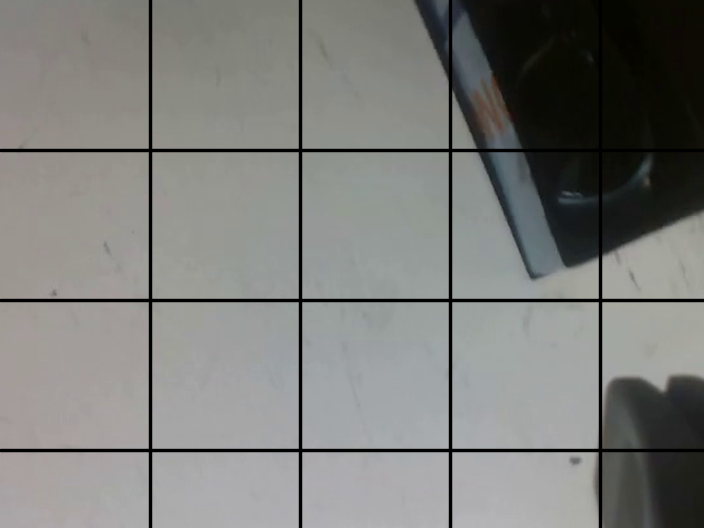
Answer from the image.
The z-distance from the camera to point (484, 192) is 30.8 cm.
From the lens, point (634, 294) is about 30.9 cm away.
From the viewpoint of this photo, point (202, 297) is 29.5 cm away.
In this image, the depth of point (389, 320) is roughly 30.0 cm.
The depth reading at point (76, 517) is 28.5 cm.
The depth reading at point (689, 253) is 31.2 cm.
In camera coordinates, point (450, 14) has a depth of 28.9 cm.
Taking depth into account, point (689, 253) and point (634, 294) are 2.8 cm apart.
